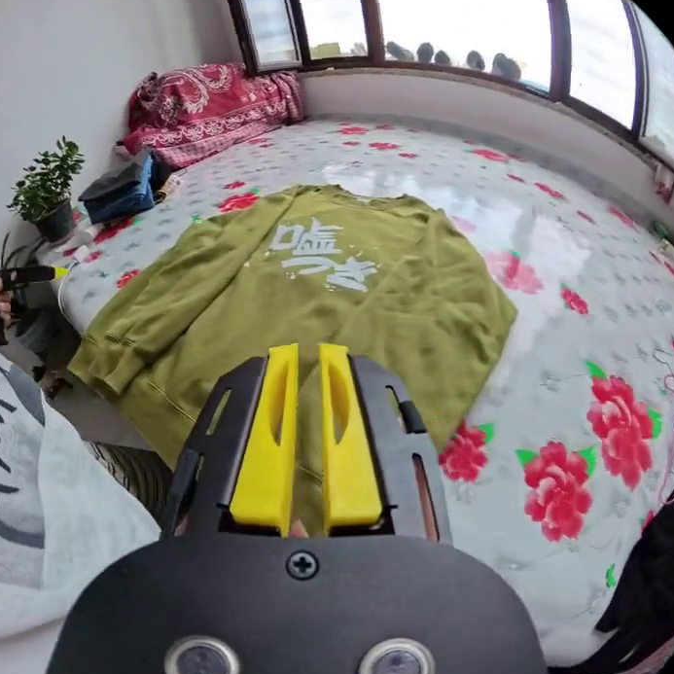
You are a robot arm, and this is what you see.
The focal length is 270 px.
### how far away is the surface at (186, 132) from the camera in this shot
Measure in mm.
951 mm

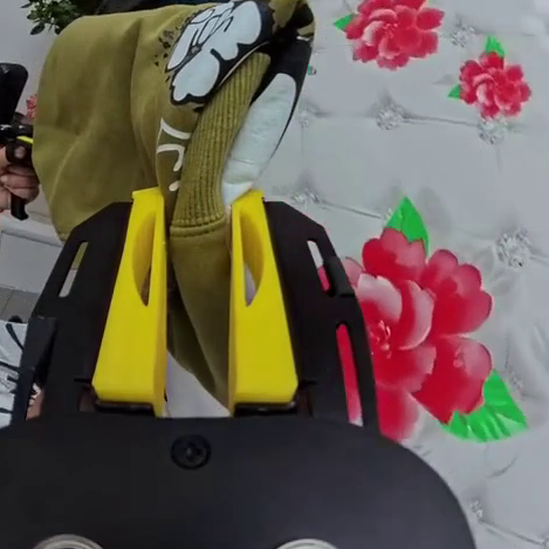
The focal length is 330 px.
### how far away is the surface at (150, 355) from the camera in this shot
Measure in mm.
67 mm

